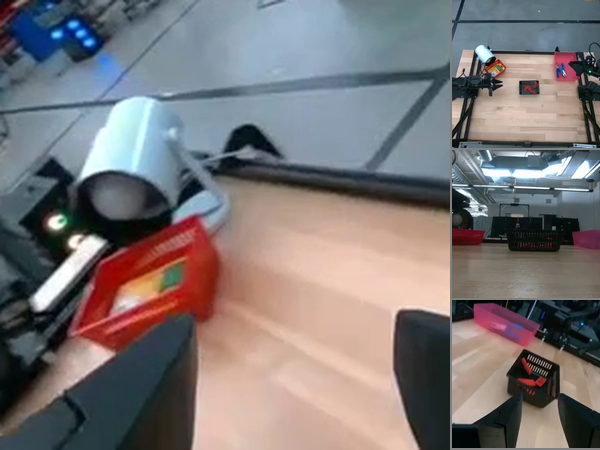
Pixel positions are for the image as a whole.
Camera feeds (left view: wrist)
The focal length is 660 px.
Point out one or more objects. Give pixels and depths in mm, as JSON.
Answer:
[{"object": "white roll", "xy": [128, 171], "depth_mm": 664}]

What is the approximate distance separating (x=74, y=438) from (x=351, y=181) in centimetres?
58.8

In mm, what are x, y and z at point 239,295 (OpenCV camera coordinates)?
(15, 68, 638)

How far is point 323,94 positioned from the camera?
2927 millimetres

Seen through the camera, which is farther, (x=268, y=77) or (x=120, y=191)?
(x=268, y=77)

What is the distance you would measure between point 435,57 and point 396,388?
2.35 m

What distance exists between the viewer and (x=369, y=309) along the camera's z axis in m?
0.51

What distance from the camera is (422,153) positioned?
215.8cm

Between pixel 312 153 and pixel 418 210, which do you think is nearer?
pixel 418 210

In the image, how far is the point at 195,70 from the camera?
4387 millimetres

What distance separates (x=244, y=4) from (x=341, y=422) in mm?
4680

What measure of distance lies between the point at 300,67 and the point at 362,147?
1044 mm

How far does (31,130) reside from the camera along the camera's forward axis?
4.99 meters

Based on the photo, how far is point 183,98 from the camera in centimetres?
410.1

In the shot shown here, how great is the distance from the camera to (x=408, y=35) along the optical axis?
2818mm

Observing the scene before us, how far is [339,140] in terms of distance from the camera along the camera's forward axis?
8.317 ft

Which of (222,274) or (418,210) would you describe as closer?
(418,210)

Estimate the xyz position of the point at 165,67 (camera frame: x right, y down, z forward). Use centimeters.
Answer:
(-43.0, -113.7, 479.5)
